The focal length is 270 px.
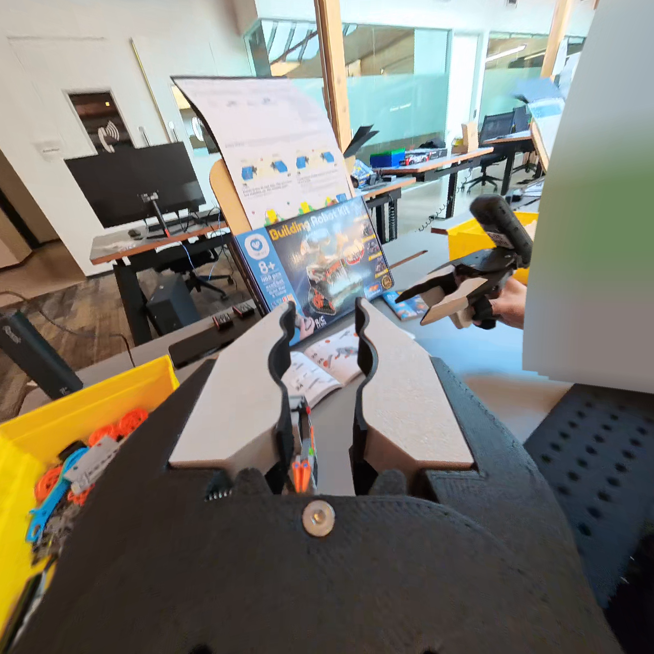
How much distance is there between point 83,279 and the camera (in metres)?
3.74

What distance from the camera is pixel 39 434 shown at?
36.6 cm

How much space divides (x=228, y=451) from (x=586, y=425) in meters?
0.42

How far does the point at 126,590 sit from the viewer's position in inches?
1.66

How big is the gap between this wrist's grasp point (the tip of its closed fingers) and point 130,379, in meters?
0.39

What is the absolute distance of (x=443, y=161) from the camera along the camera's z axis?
252.8cm

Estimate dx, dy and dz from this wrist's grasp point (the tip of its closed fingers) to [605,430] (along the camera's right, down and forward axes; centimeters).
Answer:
(31.4, 13.1, 15.6)

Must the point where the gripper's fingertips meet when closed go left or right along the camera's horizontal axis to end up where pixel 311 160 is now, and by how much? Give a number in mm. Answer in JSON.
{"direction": "left", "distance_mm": 36}

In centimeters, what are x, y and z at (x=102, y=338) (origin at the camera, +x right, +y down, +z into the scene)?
(-185.2, 9.7, 226.2)

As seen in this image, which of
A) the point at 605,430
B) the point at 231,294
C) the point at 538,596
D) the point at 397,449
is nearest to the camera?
the point at 538,596

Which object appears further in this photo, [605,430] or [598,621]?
[605,430]

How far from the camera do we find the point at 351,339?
1.807 feet

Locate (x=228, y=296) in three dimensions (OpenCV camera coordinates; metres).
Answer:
(-0.928, -0.284, 2.581)

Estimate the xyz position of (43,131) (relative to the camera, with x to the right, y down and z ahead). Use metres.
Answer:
(-3.123, -2.150, 3.025)

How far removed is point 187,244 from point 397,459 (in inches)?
71.93

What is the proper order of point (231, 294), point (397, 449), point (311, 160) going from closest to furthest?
point (397, 449), point (311, 160), point (231, 294)

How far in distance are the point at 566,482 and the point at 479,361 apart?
0.21 meters

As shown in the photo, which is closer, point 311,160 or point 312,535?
point 312,535

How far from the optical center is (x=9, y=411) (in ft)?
5.47

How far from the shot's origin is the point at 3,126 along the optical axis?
2.85 meters

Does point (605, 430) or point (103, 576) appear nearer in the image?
point (103, 576)

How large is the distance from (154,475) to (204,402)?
0.069 ft

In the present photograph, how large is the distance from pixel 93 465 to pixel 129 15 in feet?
16.16

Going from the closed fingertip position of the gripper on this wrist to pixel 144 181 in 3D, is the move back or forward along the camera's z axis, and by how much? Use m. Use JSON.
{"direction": "forward", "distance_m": 1.273}

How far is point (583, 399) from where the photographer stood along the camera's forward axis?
347mm

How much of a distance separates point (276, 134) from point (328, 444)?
0.62m

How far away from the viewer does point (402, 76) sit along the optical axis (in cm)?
470.1
